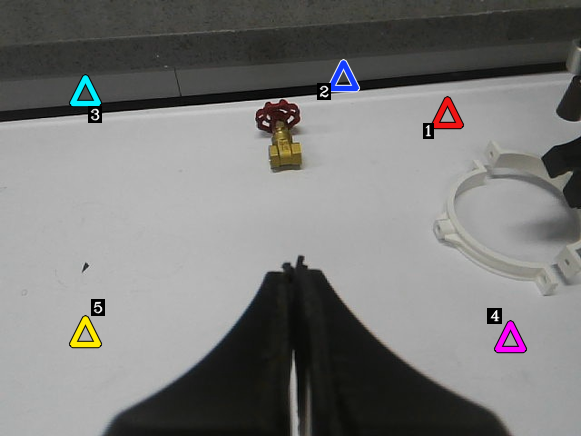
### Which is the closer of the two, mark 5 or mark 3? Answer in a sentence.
The nearer one is mark 5.

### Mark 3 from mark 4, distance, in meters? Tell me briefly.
Roughly 0.52m.

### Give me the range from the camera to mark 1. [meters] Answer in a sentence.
It's roughly 0.55m from the lens.

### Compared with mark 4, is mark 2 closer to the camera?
no

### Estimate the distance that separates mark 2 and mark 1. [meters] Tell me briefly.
roughly 0.14m

